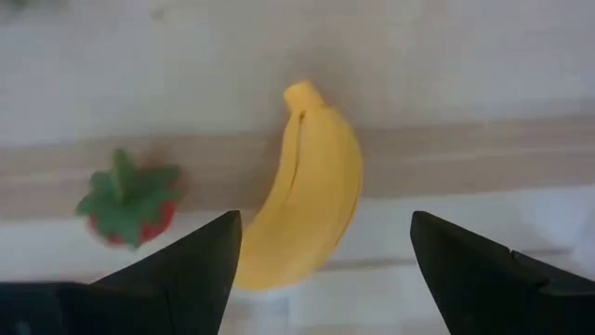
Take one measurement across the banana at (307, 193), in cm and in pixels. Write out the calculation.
Real span ≈ 7.7 cm
Edge pixels: (280, 287), (332, 107)
Span in the image = √((332 - 280)² + (287 - 107)²) = 187 px
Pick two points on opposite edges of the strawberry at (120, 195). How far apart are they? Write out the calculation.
Real span ≈ 3.3 cm
Edge pixels: (90, 185), (172, 214)
Span in the image = √((172 - 90)² + (214 - 185)²) = 87 px
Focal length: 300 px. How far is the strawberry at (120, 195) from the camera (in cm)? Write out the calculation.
Distance from the camera = focal length × real span / span in the image = 300 × 3.3 / 87 = 11.4 cm
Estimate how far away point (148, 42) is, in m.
0.11
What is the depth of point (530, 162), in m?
0.14
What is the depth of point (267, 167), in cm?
13.7
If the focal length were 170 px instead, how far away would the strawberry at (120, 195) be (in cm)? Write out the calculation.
Distance from the camera = focal length × real span / span in the image = 170 × 3.3 / 87 = 6.4 cm
